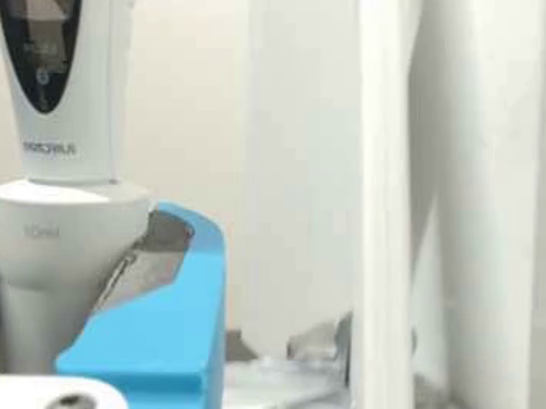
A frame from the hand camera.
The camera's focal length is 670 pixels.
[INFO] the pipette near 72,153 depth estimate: 116 mm
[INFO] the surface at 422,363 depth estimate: 376 mm
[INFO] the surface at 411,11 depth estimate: 367 mm
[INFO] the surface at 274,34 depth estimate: 560 mm
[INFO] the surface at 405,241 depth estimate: 296 mm
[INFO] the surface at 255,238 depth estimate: 601 mm
